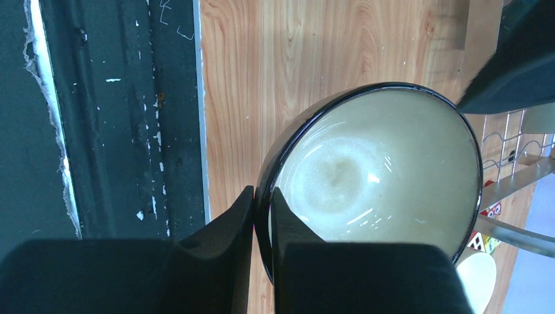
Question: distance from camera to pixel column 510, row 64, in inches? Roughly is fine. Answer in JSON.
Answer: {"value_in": 3}

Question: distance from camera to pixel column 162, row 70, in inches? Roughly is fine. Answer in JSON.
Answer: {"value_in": 9}

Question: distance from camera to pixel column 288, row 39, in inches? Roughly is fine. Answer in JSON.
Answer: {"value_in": 10}

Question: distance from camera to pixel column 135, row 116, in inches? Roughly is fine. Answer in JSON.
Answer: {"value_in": 8}

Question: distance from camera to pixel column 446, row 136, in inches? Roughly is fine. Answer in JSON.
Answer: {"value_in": 6}

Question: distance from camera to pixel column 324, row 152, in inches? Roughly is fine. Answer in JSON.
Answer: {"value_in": 7}

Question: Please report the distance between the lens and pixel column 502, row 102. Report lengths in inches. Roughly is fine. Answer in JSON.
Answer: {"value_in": 3}

